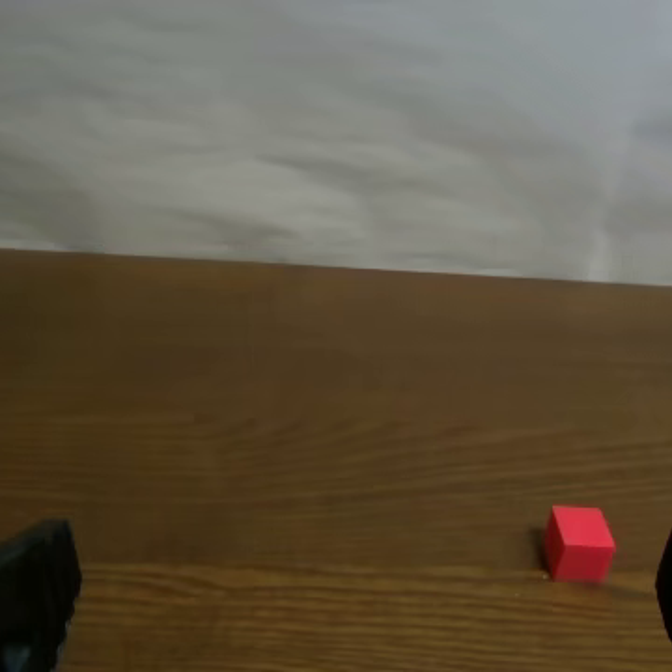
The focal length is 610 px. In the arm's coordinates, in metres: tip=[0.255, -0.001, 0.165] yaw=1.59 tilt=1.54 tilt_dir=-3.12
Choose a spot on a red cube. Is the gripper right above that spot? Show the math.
Red cube: at (579, 542)
Spot straight below the gripper: below the image
Offset right in the image ≈ 0.111 m
Offset up in the image ≈ 0.158 m
Image right, in the arm's axes = (cos(yaw), sin(yaw)) = (cos(1.59), sin(1.59)) = (-0.019, 1.000)
Image up, in the arm's axes = (-sin(yaw), cos(yaw)) = (-1.000, -0.019)
Move = offset right × image right + offset up × image up = 0.111 × (-0.019, 1.000) + 0.158 × (-1.000, -0.019) = (-0.160, 0.108) m
New position = tip + move = (0.255, -0.001) + (-0.160, 0.108) = (0.095, 0.107) m
Distance to move = √((-0.160)² + 0.108²) = 0.193 m
Lined up (within 0.02 m)? 0.193 ≥ 0.02, so no
